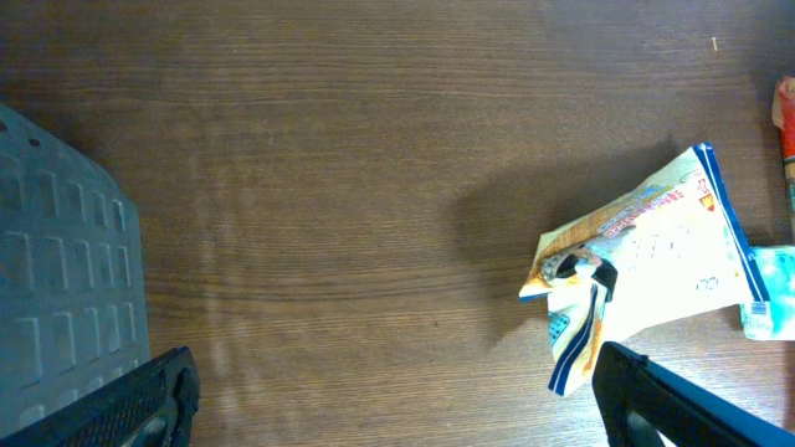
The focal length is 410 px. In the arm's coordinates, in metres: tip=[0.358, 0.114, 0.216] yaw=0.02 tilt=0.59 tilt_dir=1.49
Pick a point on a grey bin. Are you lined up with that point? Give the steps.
Grey bin: at (72, 306)
Where the gripper would land: (378, 305)
Gap right in the image ≈ -0.166 m
Gap up in the image ≈ 0.005 m
Image right, in the arm's axes = (cos(yaw), sin(yaw)) = (cos(0.02), sin(0.02)) = (1.000, 0.020)
Image up, in the arm's axes = (-sin(yaw), cos(yaw)) = (-0.020, 1.000)
Move = gap right · image right + gap up · image up = -0.166 · (1.000, 0.020) + 0.005 · (-0.020, 1.000) = (-0.166, 0.002) m
Target = tip + move = (0.358, 0.114) + (-0.166, 0.002) = (0.192, 0.116) m
Distance to move = √((-0.166)² + 0.002²) = 0.166 m
Lined up (within 0.02 m)? 0.166 ≥ 0.02, so no
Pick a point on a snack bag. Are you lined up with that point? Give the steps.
Snack bag: at (647, 265)
Where the gripper would land: (378, 305)
Gap right in the image ≈ 0.199 m
Gap up in the image ≈ 0.032 m
Image right, in the arm's axes = (cos(yaw), sin(yaw)) = (cos(0.02), sin(0.02)) = (1.000, 0.020)
Image up, in the arm's axes = (-sin(yaw), cos(yaw)) = (-0.020, 1.000)
Move = gap right · image right + gap up · image up = 0.199 · (1.000, 0.020) + 0.032 · (-0.020, 1.000) = (0.198, 0.036) m
Target = tip + move = (0.358, 0.114) + (0.198, 0.036) = (0.556, 0.150) m
Distance to move = √(0.198² + 0.036²) = 0.201 m
Lined up (within 0.02 m)? 0.201 ≥ 0.02, so no
